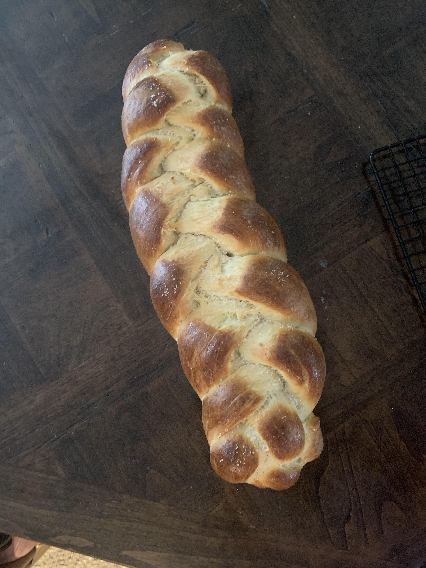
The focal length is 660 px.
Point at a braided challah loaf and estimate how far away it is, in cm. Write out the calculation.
Position in the image: (220, 268)
Edges: (152, 43), (285, 486)
Apparent span = √((285 − 152)² + (486 − 43)²) = 463 px
Physical span ≈ 39.0 cm
Depth = focal length × physical span / apparent span = 660 × 39.0 / 463 = 55.6 cm
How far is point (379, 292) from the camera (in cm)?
64.7
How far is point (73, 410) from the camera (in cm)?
66.2
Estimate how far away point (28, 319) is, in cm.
68.0
